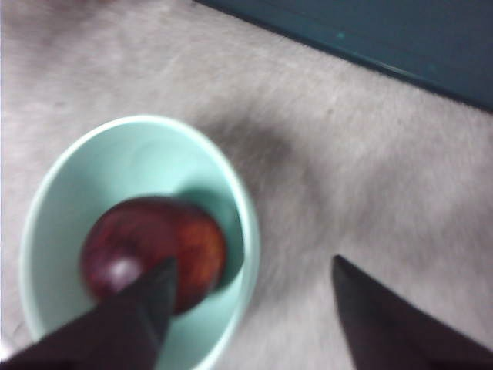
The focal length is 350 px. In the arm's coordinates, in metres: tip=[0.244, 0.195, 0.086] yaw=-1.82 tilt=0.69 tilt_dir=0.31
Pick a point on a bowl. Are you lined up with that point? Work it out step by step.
Bowl: at (248, 223)
Spot straight below the gripper: (301, 264)
Error right in the image ~ -0.008 m
Error up in the image ~ 0.016 m
Image right, in the arm's axes = (cos(yaw), sin(yaw)) = (cos(-1.82), sin(-1.82)) = (-0.247, -0.969)
Image up, in the arm's axes = (-sin(yaw), cos(yaw)) = (0.969, -0.247)
Move = error right * image right + error up * image up = -0.008 * (-0.247, -0.969) + 0.016 * (0.969, -0.247) = (0.017, 0.004) m
Goal = tip + move = (0.244, 0.195) + (0.017, 0.004) = (0.261, 0.199) m
Length of the move = sqrt(0.017**2 + 0.004**2) = 0.017 m
Lined up (within 0.02 m)? 0.017 < 0.02, so yes
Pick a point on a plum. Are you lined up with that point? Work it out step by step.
Plum: at (150, 250)
Spot straight below the gripper: (301, 264)
Error right in the image ~ -0.049 m
Error up in the image ~ 0.006 m
Image right, in the arm's axes = (cos(yaw), sin(yaw)) = (cos(-1.82), sin(-1.82)) = (-0.247, -0.969)
Image up, in the arm's axes = (-sin(yaw), cos(yaw)) = (0.969, -0.247)
Move = error right * image right + error up * image up = -0.049 * (-0.247, -0.969) + 0.006 * (0.969, -0.247) = (0.018, 0.046) m
Goal = tip + move = (0.244, 0.195) + (0.018, 0.046) = (0.262, 0.241) m
Length of the move = sqrt(0.018**2 + 0.046**2) = 0.049 m
Lined up (within 0.02 m)? 0.049 >= 0.02, so no
